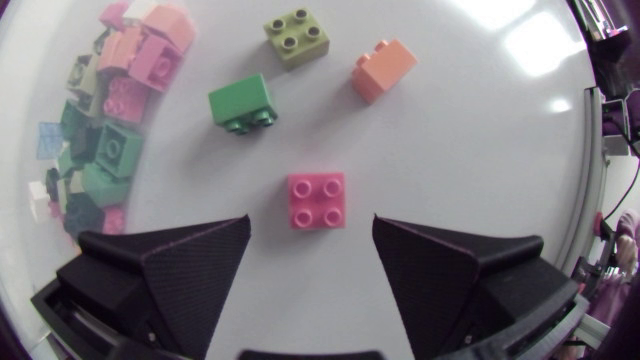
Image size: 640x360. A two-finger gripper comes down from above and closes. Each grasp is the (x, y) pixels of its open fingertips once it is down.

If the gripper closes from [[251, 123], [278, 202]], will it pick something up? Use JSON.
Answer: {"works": false, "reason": "finger_hits_object"}

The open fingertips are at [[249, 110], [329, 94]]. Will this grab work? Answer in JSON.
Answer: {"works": false, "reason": "finger_hits_object"}

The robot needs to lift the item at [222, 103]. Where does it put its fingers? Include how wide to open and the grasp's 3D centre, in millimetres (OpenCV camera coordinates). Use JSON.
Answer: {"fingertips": [[234, 63], [274, 166]], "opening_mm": 73, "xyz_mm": [-36, -32, 133]}

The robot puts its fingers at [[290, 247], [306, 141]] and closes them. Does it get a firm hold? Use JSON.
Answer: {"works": true}

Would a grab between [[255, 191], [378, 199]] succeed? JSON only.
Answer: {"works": true}

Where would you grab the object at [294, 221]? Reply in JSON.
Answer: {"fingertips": [[274, 197], [358, 197]]}

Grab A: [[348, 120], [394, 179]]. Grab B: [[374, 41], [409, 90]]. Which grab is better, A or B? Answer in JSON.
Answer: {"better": "B", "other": "misses"}

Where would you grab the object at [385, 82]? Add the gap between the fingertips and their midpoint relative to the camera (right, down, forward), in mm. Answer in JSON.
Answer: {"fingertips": [[351, 49], [401, 101]], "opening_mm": 46, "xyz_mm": [42, -56, 133]}

